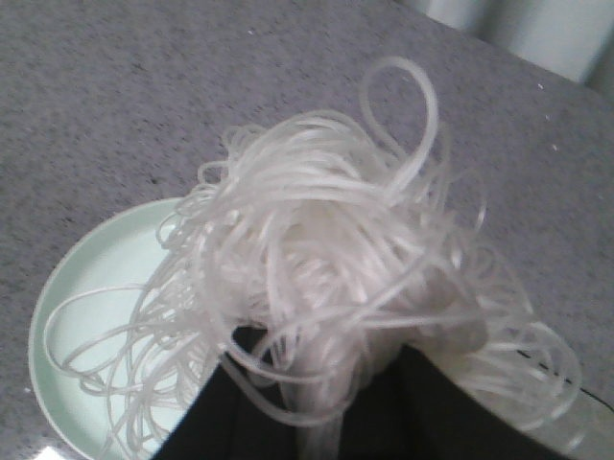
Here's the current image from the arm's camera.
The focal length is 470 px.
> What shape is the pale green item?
It is round.
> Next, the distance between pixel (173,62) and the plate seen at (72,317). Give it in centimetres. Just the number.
26.7
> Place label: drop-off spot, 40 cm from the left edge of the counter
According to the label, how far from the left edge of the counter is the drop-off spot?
40 cm
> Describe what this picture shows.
A gripper's dark jaws are at a tangled bundle of thin, whitish, noodle-like strands, with a pale green round dish beneath on a speckled counter.
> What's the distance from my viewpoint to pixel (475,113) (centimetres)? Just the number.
44.9
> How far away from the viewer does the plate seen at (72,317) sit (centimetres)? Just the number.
30.6
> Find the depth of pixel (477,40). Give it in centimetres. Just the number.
50.7
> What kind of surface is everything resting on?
It is a dark grey surface with small light speckles.
